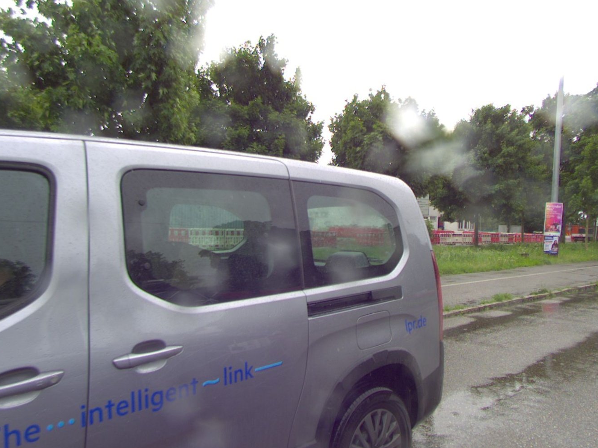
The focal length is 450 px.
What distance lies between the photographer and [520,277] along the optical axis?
13.9 metres

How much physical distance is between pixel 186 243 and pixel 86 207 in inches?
14.1

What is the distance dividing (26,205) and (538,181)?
35.4 m

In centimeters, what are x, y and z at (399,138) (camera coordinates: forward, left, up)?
(1354, -300, 247)

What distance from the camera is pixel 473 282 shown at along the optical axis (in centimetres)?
1206

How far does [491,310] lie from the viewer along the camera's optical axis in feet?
28.6

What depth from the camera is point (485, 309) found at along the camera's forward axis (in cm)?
875

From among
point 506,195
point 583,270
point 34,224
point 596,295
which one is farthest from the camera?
point 506,195

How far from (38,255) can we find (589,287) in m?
14.7

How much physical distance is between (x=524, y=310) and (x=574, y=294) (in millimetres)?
3933

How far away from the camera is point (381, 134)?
12534 mm

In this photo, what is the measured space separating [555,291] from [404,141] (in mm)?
5597

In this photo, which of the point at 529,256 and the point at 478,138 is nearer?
the point at 529,256

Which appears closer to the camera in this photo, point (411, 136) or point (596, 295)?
point (596, 295)

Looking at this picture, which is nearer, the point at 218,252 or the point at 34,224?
the point at 34,224

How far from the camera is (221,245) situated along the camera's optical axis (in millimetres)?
2076

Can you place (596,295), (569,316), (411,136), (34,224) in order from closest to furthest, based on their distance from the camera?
1. (34,224)
2. (569,316)
3. (596,295)
4. (411,136)

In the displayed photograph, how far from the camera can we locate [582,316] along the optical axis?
8.16 metres

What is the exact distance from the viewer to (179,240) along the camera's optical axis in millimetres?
1648

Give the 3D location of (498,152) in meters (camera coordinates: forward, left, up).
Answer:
(31.30, -13.80, 4.76)

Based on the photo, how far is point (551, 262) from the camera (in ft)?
66.3

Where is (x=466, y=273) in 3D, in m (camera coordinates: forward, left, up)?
(14.78, -5.50, -1.57)

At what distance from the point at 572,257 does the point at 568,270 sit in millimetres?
7369
